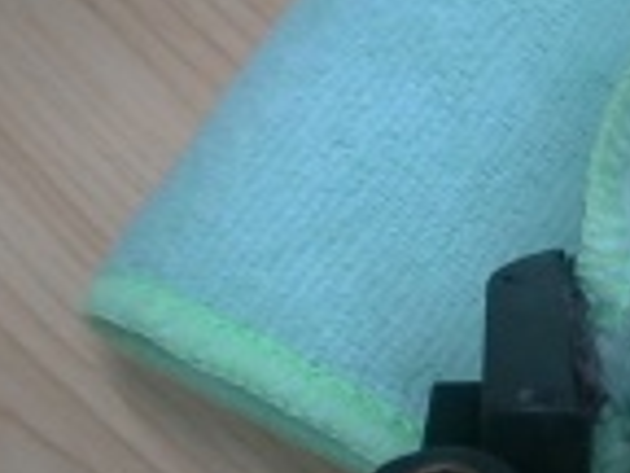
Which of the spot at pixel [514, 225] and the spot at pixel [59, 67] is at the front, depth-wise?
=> The spot at pixel [514, 225] is closer.
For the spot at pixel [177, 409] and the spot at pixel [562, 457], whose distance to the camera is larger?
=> The farther one is the spot at pixel [177, 409].
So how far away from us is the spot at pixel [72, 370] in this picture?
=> Its depth is about 0.160 meters.
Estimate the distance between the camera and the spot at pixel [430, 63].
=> 0.162 meters or so.
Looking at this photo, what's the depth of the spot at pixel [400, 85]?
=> Somewhere near 0.160 meters.
